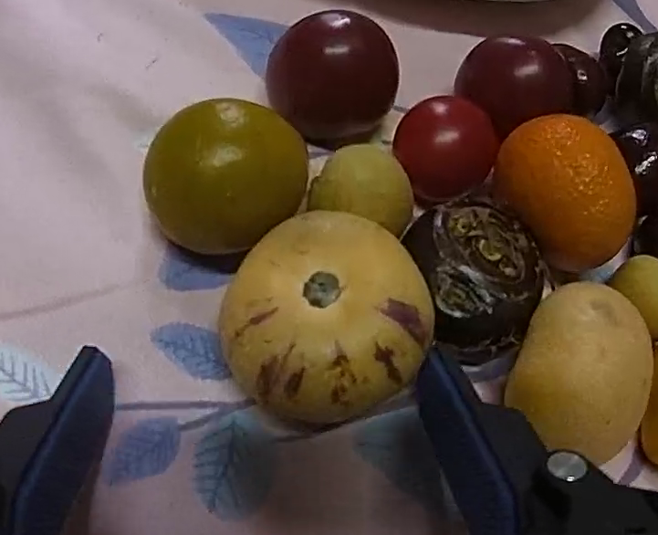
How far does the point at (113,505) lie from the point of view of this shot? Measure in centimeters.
Roughly 10.6 cm
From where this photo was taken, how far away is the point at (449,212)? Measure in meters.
Roughly 0.139 m
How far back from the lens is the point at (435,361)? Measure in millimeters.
Roughly 111 mm
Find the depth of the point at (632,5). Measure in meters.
Roughly 0.256 m
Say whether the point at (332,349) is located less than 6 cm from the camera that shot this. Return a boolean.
False
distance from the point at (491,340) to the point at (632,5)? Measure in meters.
Roughly 0.242 m
